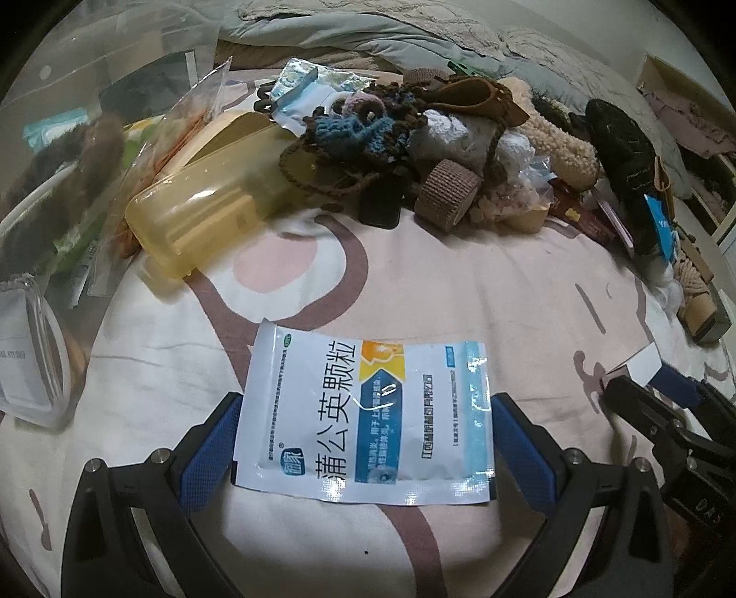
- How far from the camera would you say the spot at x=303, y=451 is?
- about 9.4 cm
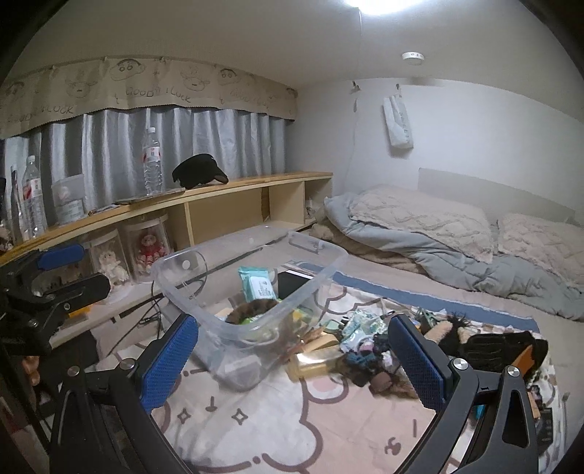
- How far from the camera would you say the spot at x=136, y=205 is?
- about 50.9 cm
